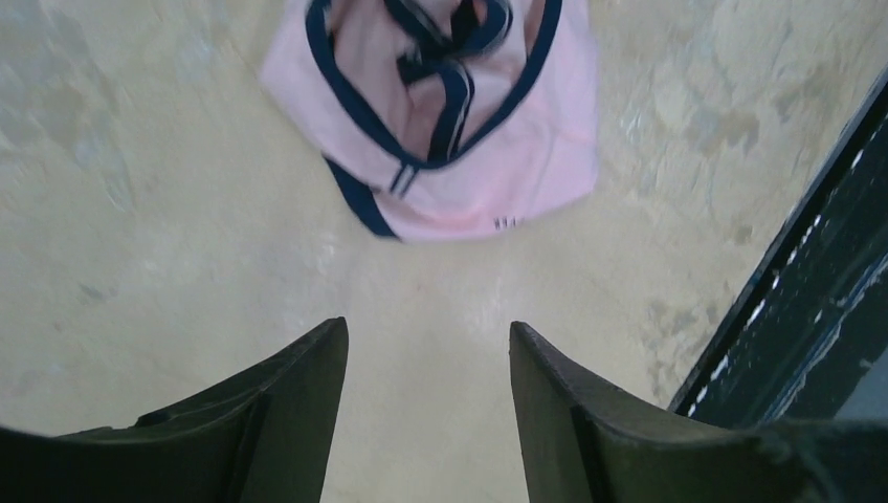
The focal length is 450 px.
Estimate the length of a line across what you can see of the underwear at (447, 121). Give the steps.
Actual span ≈ 15.8 cm
Edge pixels: (293, 121), (596, 121)
Span in the image = 596 − 293 = 303 px
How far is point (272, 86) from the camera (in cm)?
22.9
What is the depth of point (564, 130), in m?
0.232
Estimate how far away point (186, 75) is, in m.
0.222
